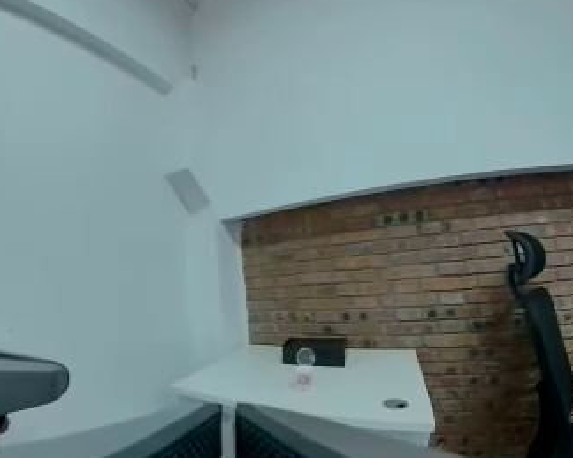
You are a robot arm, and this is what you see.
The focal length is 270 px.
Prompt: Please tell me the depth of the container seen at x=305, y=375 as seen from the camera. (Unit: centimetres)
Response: About 71.2 cm.

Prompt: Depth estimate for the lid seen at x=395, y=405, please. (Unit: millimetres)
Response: About 585 mm.

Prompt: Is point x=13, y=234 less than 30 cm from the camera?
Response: No.

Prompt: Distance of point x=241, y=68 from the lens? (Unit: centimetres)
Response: About 135.3 cm.

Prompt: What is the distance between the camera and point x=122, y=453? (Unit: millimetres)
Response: About 47 mm.

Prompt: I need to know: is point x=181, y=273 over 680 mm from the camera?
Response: Yes.

